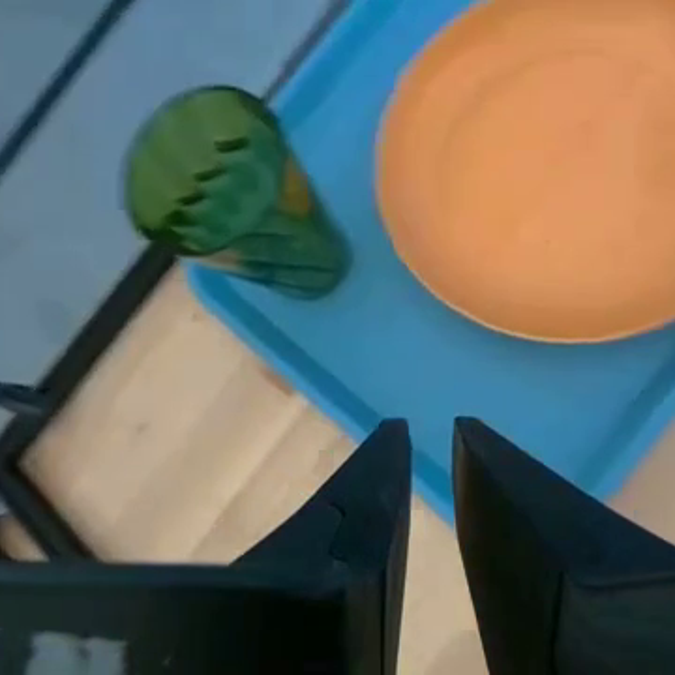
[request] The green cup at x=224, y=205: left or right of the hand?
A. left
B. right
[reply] A.
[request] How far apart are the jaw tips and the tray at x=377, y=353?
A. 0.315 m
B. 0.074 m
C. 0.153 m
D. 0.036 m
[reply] A.
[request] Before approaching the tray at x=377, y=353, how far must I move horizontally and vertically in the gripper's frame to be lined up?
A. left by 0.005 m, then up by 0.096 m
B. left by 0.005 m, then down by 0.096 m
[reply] B.
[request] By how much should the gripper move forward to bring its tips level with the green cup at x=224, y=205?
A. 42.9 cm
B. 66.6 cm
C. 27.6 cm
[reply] C.
